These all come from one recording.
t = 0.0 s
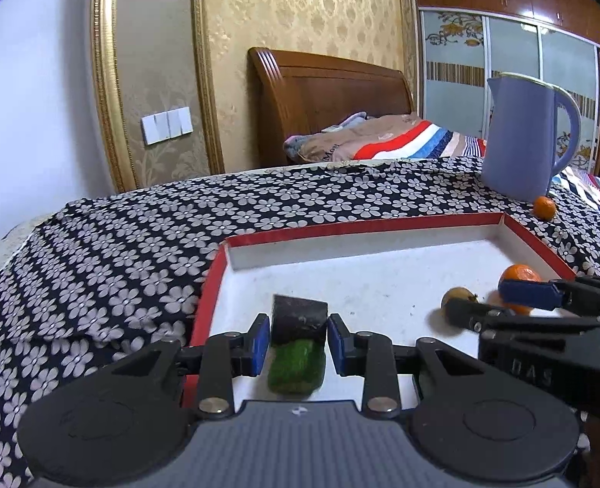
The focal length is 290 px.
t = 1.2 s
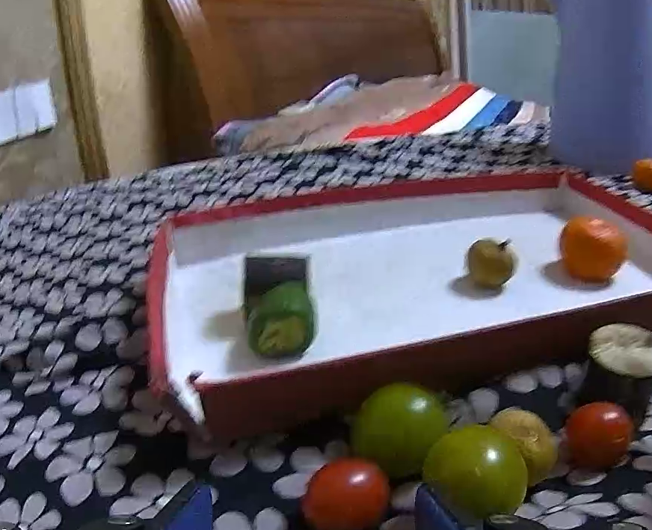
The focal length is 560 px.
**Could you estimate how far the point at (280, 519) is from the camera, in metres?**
roughly 0.176 m

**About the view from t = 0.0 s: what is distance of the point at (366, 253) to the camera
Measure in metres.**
roughly 0.275 m

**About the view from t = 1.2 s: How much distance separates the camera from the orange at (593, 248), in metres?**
roughly 0.311 m

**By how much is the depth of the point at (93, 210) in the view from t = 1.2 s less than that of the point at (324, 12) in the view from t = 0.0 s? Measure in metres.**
0.729 m

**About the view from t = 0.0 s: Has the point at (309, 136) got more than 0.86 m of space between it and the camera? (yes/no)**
yes

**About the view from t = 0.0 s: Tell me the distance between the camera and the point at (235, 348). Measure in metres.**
roughly 0.099 m

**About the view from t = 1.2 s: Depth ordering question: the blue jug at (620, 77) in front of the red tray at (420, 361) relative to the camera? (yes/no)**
no

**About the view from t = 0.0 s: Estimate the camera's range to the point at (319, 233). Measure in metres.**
roughly 0.261 m

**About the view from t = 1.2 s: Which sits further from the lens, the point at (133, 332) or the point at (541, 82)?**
the point at (541, 82)

